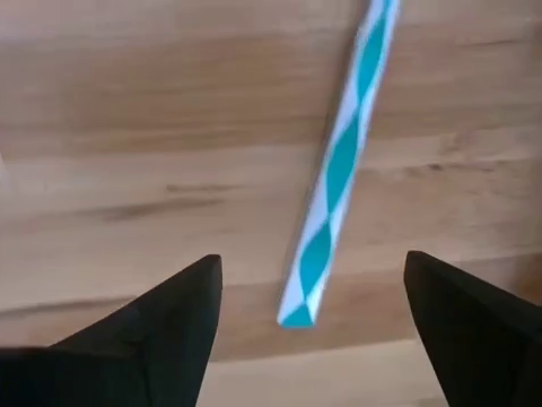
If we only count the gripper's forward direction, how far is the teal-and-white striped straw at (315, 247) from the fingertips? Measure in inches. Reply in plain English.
The axial distance from the jaws to the teal-and-white striped straw at (315, 247) is 0.7 in.
